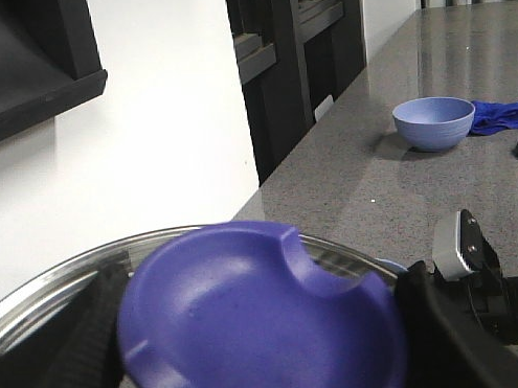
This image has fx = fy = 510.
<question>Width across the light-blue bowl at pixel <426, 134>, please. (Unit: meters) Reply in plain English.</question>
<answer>For the light-blue bowl at pixel <426, 134>, the width is 0.13 m.</answer>
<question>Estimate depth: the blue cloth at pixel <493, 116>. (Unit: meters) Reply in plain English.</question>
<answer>From where the picture was taken, the blue cloth at pixel <493, 116> is about 1.04 m away.</answer>
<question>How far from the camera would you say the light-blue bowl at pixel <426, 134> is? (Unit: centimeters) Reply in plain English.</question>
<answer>The light-blue bowl at pixel <426, 134> sits 95 cm from the camera.</answer>
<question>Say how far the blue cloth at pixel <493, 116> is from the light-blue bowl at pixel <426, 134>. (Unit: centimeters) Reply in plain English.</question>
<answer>The light-blue bowl at pixel <426, 134> lies at a distance from the blue cloth at pixel <493, 116> of about 19 cm.</answer>
